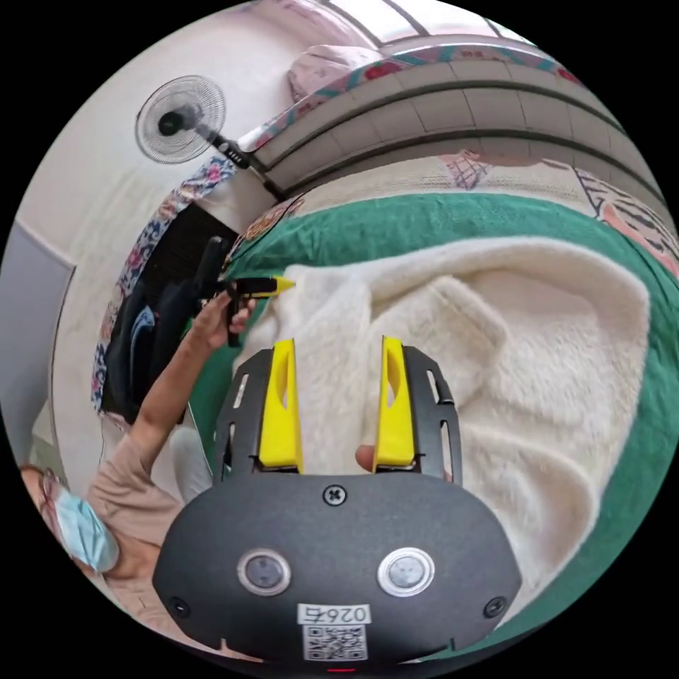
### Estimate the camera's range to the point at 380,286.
10.6 inches.

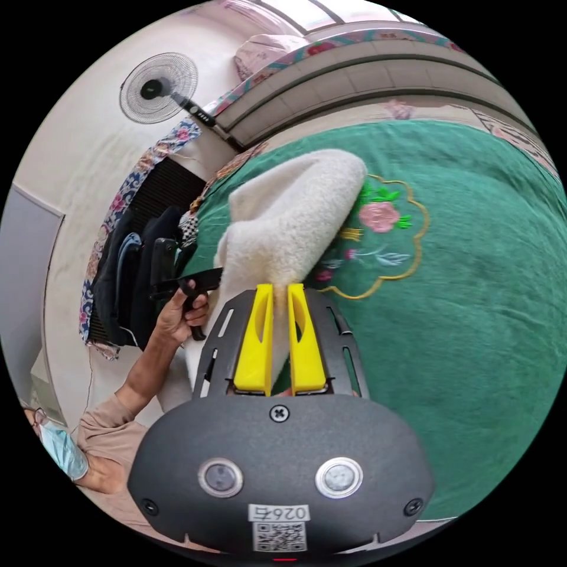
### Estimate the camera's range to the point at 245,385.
2.3 inches.

